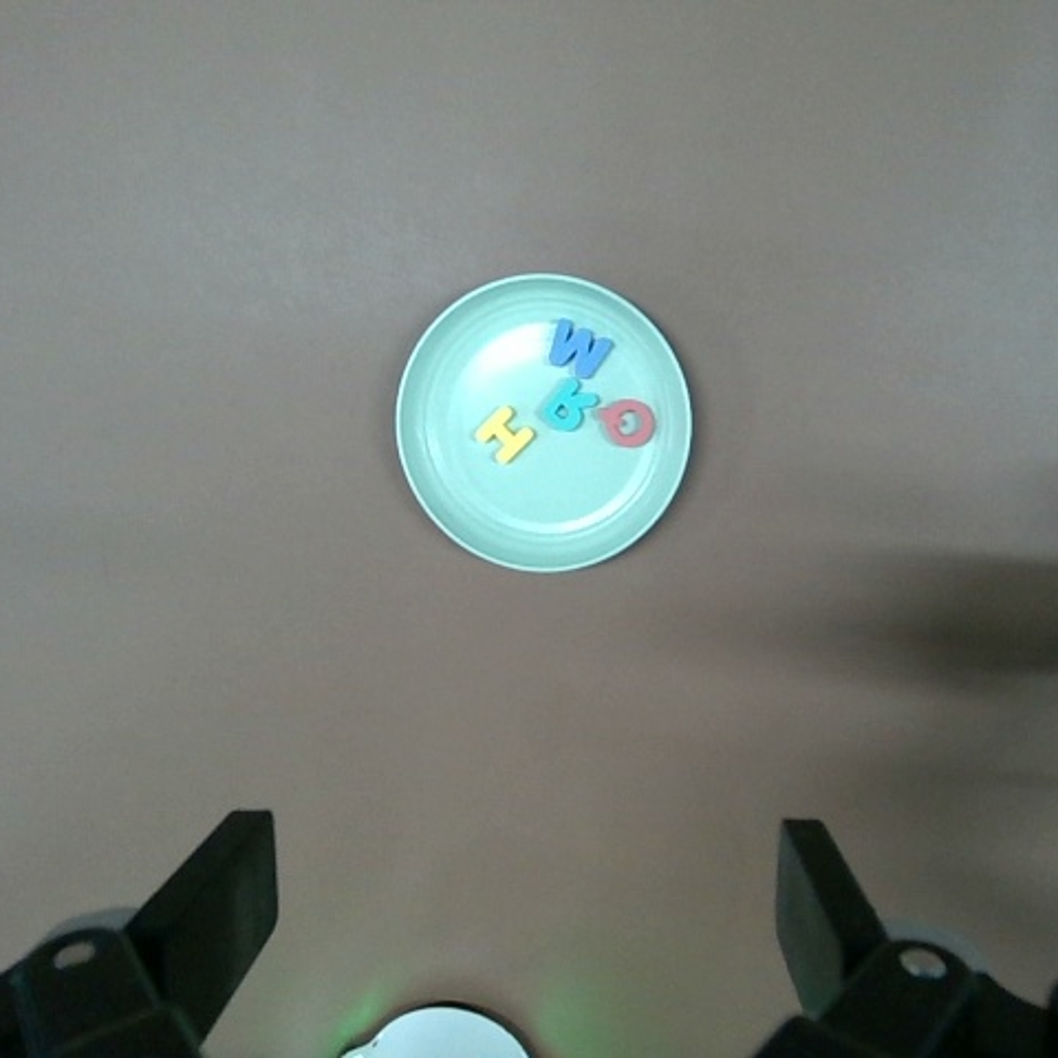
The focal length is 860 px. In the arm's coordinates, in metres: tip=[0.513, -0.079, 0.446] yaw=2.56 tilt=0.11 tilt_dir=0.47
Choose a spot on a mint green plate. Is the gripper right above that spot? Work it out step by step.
Mint green plate: pixel (587, 479)
Spot straight below the gripper: (602, 510)
Gap right in the picture ≈ -0.010 m
Gap up in the picture ≈ 0.021 m
Picture right, in the arm's axes = (cos(yaw), sin(yaw)) = (cos(2.56), sin(2.56)) = (-0.836, 0.549)
Picture up, in the arm's axes = (-sin(yaw), cos(yaw)) = (-0.549, -0.836)
Move = gap right * picture right + gap up * picture up = -0.010 * (-0.836, 0.549) + 0.021 * (-0.549, -0.836) = (-0.003, -0.023) m
Goal = tip + move = (0.513, -0.079) + (-0.003, -0.023) = (0.510, -0.102) m
Length of the move = sqrt((-0.003)^2 + (-0.023)^2) = 0.023 m
Lined up (within 0.02 m)? 0.023 >= 0.02, so no
